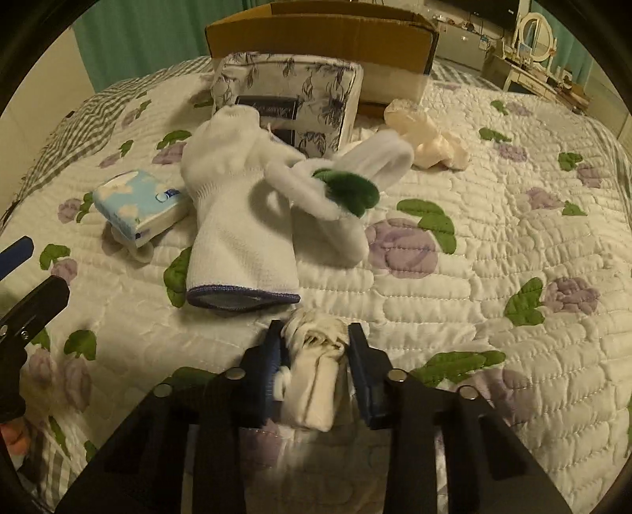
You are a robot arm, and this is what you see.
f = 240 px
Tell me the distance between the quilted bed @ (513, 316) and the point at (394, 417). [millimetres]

That's roughly 104 mm.

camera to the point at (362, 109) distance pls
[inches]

8.1 in, roughly.

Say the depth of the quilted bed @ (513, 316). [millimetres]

Somewhere near 106 mm.

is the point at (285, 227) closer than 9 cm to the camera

no

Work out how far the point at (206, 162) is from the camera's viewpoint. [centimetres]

Close to 12.0 cm.

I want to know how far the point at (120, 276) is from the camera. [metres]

That's 0.147 m.

